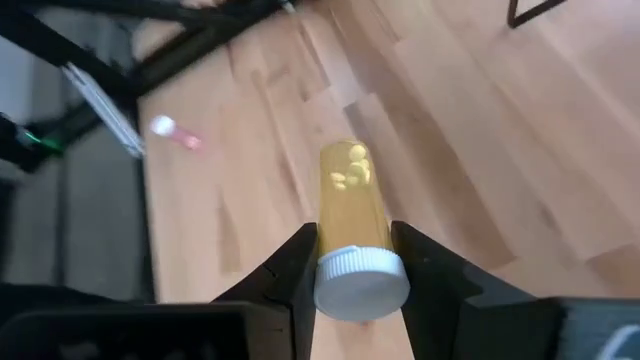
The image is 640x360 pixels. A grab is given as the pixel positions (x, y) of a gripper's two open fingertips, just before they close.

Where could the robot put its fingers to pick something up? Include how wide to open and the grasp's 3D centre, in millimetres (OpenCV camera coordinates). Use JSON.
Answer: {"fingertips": [[170, 148], [186, 120]], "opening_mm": 45, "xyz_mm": [-206, -64, 448]}

